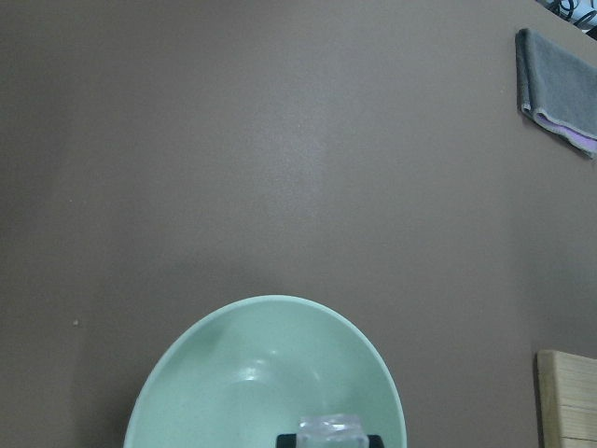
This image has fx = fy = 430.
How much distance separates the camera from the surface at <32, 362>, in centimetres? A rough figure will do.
21 cm.
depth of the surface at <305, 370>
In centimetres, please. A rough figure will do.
25 cm.
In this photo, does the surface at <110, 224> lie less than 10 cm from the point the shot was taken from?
No.
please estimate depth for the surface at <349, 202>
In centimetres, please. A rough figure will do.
32 cm.
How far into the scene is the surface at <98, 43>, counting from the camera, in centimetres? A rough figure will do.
28 cm.
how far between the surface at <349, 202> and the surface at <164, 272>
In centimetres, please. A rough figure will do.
14 cm.
